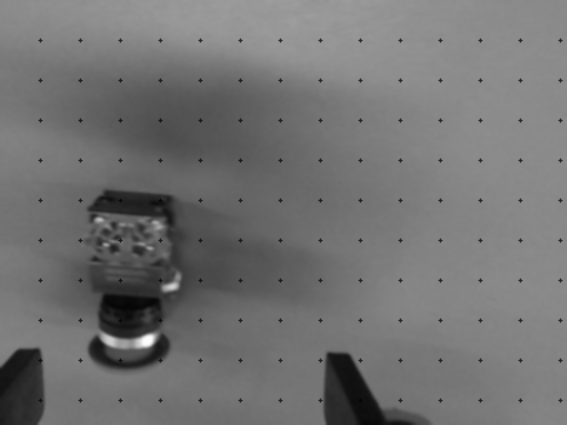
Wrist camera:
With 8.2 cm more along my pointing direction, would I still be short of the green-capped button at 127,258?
no

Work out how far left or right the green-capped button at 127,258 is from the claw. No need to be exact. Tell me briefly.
3 cm left, roughly.

